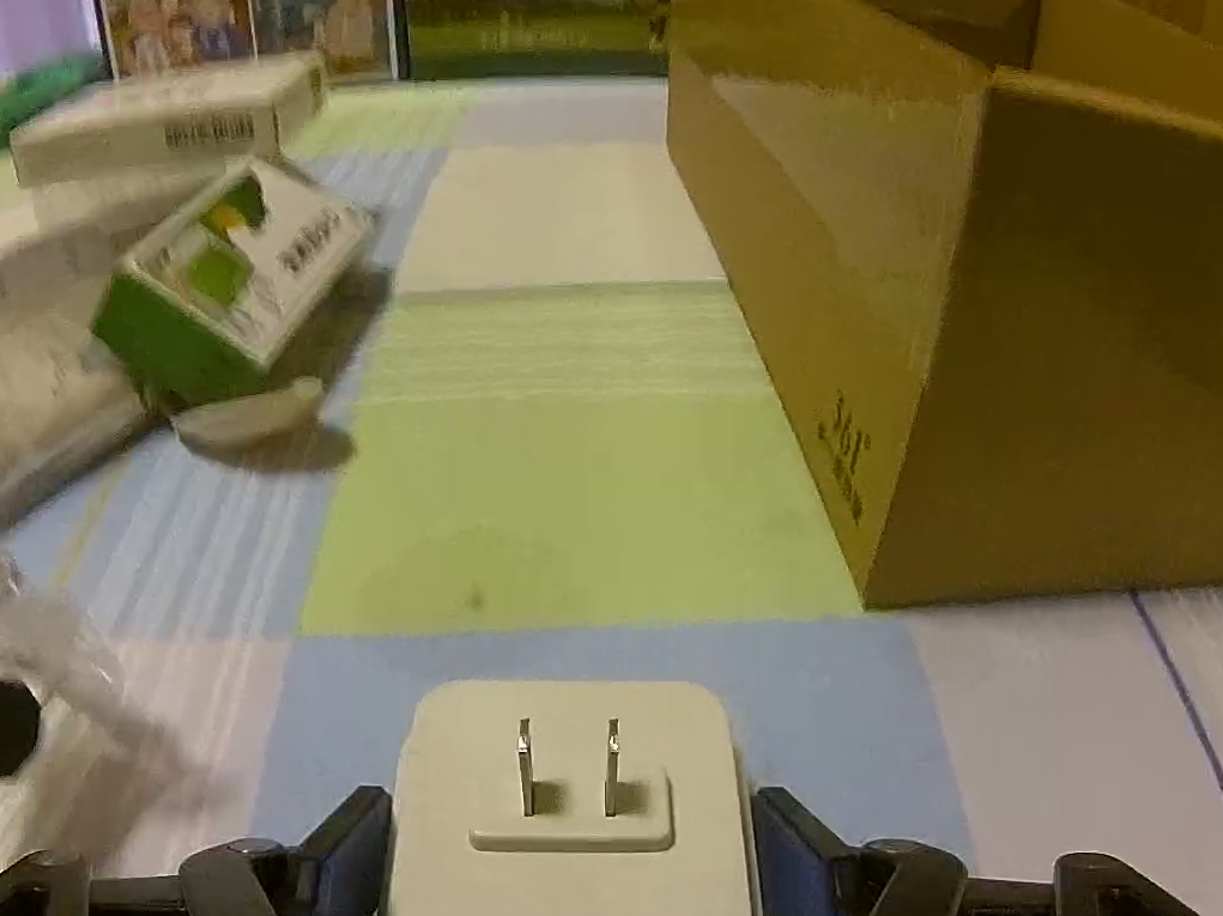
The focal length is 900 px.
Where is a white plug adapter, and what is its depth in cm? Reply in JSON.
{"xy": [569, 878], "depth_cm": 11.5}
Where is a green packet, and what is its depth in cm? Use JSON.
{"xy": [223, 283], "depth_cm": 24.9}
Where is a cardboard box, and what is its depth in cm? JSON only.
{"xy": [1088, 304], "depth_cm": 15.0}
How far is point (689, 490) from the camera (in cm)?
24.5
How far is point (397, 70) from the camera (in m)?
0.536
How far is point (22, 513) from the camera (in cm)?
24.2
